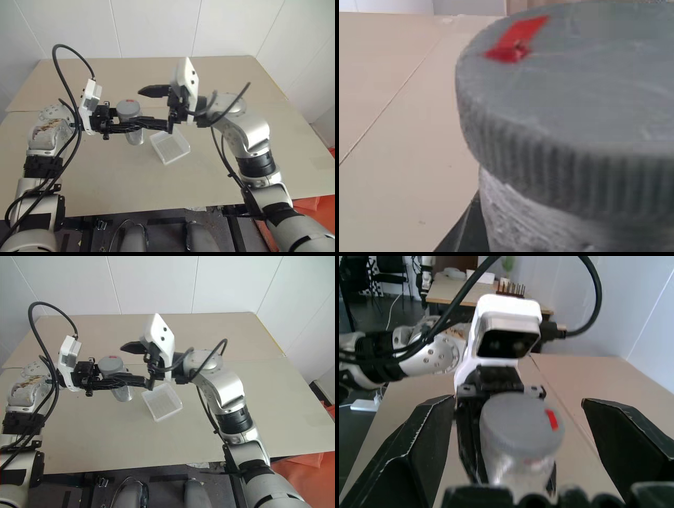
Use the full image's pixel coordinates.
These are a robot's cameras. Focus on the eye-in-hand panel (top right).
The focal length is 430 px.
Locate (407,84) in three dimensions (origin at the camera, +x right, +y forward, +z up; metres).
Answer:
(-0.111, 0.507, 0.046)

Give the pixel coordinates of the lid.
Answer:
(641, 100)

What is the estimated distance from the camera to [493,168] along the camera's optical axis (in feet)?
0.176

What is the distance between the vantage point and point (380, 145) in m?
0.398

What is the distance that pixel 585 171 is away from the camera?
49 millimetres

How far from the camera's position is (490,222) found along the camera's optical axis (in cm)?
6.2

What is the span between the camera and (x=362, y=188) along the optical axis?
34.4 centimetres

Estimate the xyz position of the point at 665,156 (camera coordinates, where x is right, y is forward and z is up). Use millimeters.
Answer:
(19, 48, -3)

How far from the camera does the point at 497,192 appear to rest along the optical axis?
0.188ft

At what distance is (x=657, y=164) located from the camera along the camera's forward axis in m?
0.048

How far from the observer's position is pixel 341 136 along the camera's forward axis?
41.6cm
